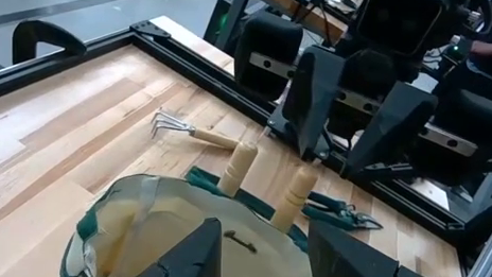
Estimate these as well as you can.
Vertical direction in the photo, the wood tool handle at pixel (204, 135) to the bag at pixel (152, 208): down.
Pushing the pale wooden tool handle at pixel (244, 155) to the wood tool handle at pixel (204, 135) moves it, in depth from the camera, farther
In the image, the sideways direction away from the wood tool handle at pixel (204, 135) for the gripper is right.
